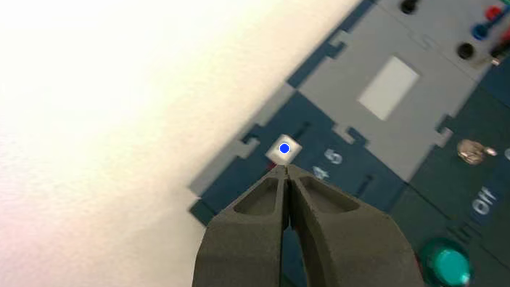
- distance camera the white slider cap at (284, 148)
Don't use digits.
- two hundred two millimetres
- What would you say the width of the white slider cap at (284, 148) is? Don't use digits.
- sixteen millimetres
